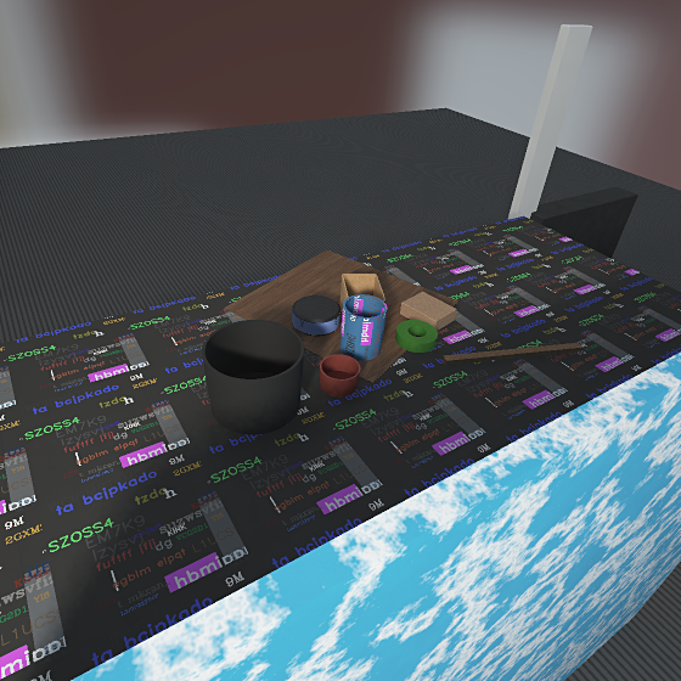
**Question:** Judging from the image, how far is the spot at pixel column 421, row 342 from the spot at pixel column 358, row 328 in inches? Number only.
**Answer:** 5

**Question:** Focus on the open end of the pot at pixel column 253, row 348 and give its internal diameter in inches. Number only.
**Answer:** 5

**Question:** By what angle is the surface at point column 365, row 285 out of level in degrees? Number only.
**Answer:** 90

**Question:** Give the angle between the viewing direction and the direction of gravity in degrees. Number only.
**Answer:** 53

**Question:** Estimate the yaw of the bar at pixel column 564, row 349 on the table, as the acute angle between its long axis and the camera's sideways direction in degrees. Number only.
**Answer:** 13

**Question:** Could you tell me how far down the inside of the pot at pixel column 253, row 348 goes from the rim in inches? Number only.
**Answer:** 4

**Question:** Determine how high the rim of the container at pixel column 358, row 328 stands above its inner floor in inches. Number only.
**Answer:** 3

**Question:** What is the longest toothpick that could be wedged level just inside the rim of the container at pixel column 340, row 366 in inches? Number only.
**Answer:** 2

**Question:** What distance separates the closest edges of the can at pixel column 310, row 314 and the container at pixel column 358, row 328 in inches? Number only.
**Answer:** 1

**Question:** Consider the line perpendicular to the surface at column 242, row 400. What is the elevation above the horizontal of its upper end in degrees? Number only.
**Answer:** 2

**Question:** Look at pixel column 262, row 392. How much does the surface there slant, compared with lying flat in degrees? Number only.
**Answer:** 89

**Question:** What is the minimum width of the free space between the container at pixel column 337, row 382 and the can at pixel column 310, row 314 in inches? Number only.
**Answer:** 4

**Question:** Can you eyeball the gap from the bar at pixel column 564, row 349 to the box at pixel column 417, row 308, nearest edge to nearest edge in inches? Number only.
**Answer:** 3

